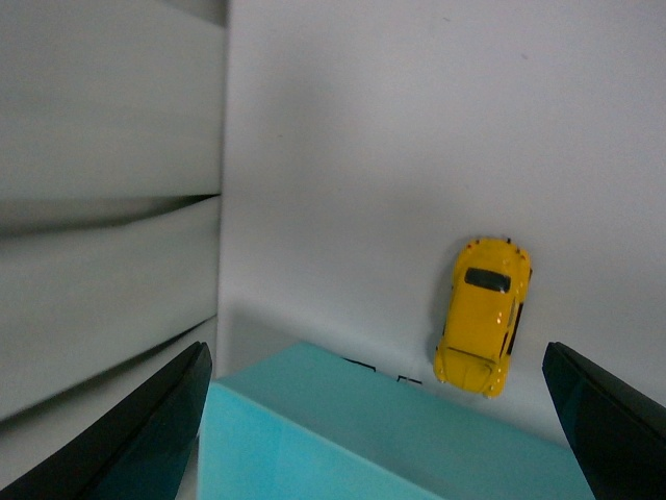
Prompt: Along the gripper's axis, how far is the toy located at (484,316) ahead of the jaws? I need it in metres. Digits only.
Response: 0.114

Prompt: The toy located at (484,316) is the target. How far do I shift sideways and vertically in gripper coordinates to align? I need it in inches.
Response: 3.1 right, 3.2 down

